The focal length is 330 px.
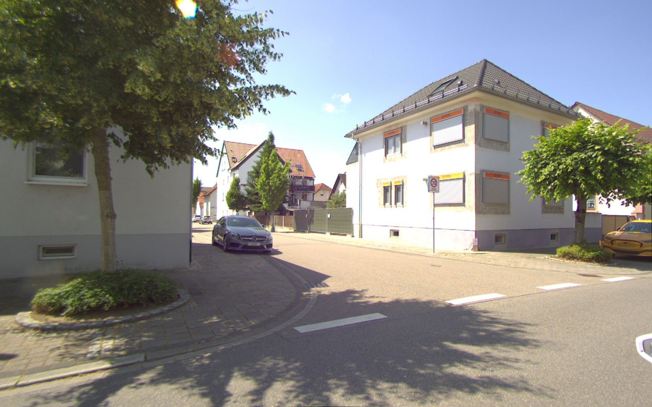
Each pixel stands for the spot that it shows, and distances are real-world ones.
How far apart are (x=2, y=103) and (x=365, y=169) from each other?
62.4 ft

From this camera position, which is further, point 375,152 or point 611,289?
point 375,152

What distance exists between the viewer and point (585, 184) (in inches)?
453

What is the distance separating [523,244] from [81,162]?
59.6 ft

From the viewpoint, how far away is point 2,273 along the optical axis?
7.00m

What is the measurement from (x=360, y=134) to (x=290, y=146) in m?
43.9

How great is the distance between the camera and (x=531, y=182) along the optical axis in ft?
43.2

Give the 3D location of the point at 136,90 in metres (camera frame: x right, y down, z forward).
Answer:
(-1.94, -1.12, 3.37)

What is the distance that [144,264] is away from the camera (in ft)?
27.3

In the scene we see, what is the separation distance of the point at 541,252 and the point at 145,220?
1442 cm

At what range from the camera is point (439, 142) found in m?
16.6

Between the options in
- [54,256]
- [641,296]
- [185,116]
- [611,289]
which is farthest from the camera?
[54,256]

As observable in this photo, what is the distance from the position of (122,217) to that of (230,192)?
1320 inches

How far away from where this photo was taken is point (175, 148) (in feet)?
19.5

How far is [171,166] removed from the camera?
338 inches

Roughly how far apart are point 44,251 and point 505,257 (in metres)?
13.8

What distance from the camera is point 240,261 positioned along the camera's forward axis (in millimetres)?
9983

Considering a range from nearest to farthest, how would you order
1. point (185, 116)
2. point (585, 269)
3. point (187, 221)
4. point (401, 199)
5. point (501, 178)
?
point (185, 116), point (187, 221), point (585, 269), point (501, 178), point (401, 199)

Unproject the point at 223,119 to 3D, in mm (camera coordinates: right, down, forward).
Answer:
(-1902, -1515, 6069)

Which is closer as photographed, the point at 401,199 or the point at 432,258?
the point at 432,258

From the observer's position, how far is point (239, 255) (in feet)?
37.0

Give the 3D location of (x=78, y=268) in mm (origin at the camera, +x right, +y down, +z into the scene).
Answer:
(-5723, 1368, 7648)

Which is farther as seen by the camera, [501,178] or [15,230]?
[501,178]
